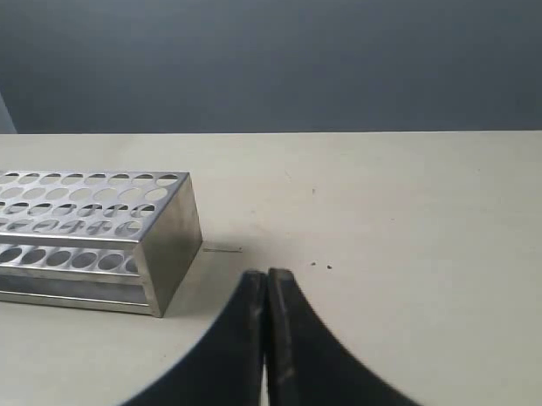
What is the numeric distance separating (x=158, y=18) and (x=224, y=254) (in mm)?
593

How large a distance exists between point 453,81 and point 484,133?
0.585ft

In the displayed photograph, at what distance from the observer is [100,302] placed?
39.1 centimetres

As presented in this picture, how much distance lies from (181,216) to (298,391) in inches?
13.89

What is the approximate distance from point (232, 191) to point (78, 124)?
67.9 cm

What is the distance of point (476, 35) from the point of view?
2.324 feet

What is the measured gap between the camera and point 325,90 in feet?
2.71

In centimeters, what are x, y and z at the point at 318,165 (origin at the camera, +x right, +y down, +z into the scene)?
(6.4, -5.1, 58.4)

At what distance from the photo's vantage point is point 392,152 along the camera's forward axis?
59.7cm

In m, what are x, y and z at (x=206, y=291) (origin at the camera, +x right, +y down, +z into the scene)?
(-0.060, 0.082, 0.403)

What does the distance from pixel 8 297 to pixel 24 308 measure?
23 mm

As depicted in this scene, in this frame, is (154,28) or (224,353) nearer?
(224,353)

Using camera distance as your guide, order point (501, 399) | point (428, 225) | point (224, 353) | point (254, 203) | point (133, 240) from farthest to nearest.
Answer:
1. point (254, 203)
2. point (428, 225)
3. point (133, 240)
4. point (501, 399)
5. point (224, 353)

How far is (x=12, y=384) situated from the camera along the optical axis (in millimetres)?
339

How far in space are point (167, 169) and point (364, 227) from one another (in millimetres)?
302

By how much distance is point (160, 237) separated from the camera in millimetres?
369

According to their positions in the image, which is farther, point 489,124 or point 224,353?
point 489,124

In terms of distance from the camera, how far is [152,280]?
0.36 meters

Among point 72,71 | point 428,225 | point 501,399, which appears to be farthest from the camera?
point 72,71

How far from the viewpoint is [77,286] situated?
386 millimetres

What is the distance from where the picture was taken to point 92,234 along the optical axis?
13.91 inches

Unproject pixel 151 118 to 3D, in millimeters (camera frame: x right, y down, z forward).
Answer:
(-273, -192, 975)
